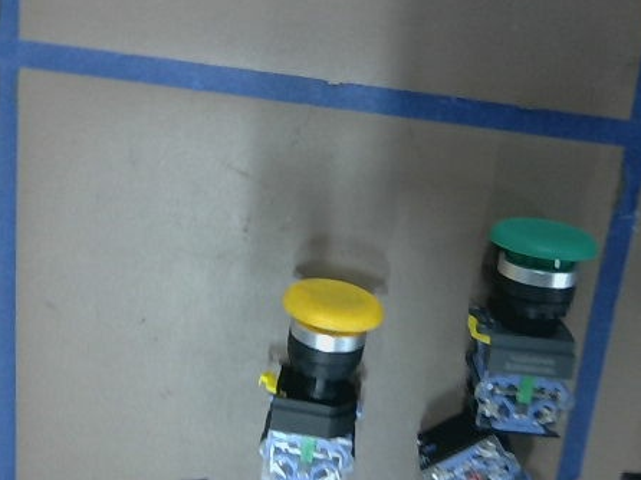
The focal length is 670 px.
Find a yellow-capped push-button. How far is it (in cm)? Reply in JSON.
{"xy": [329, 306], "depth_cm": 24.2}
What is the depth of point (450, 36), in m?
0.246
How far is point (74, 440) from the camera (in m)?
0.283
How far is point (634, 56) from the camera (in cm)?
24.9
